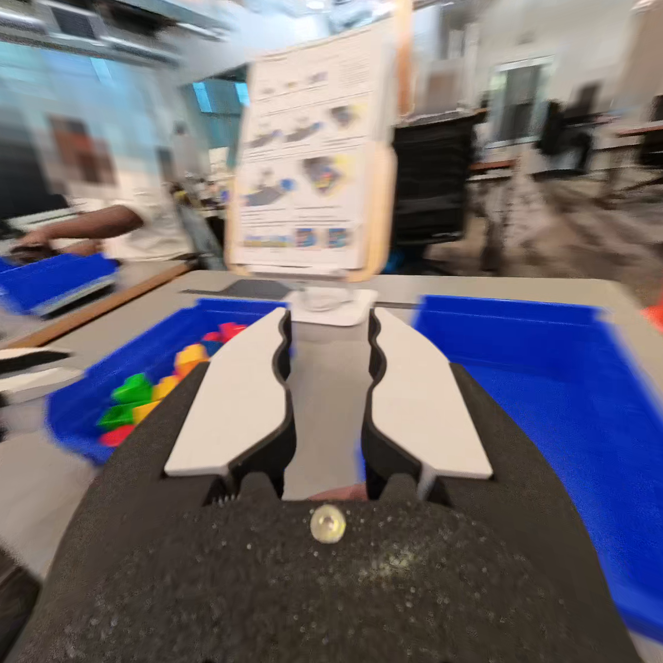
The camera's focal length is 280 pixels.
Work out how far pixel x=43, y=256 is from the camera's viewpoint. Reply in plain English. Close to 1.086 m.
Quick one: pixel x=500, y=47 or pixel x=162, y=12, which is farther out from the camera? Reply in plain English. I'd go with pixel x=500, y=47.
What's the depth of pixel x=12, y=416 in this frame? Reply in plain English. The camera is 0.256 m from pixel x=12, y=416.
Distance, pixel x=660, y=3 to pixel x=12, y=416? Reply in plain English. Around 7.484 m.
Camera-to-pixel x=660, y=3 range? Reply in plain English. 3.790 m from the camera.
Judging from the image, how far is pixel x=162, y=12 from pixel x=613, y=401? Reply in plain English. 5.592 m
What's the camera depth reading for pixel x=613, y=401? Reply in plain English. 0.273 m, roughly.
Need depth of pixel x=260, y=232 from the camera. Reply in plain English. About 0.556 m from the camera.
